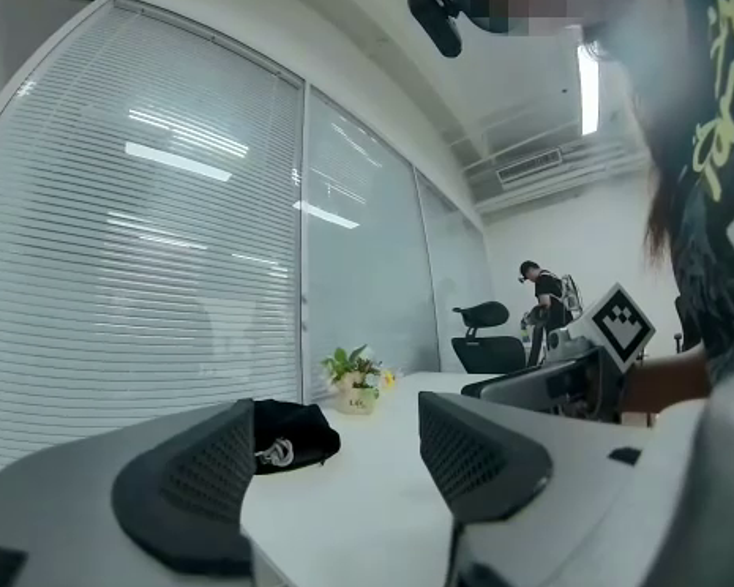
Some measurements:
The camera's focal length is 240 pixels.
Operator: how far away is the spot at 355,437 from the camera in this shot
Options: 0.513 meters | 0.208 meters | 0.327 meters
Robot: 0.513 meters
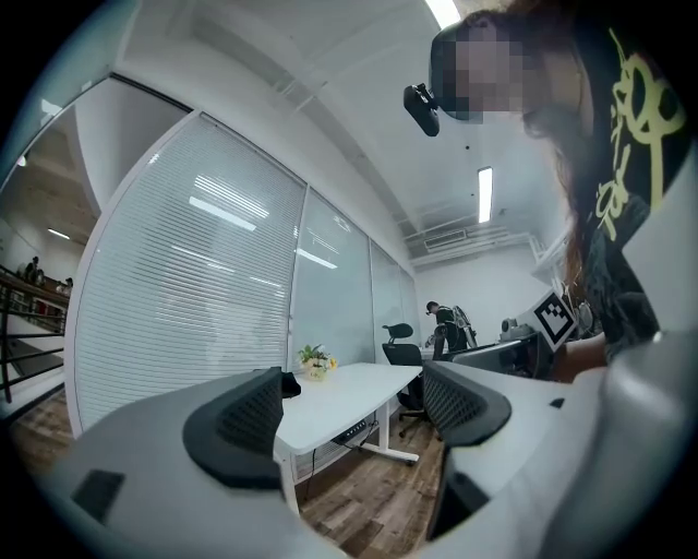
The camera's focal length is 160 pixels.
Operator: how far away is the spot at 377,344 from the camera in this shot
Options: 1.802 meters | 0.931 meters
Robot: 1.802 meters
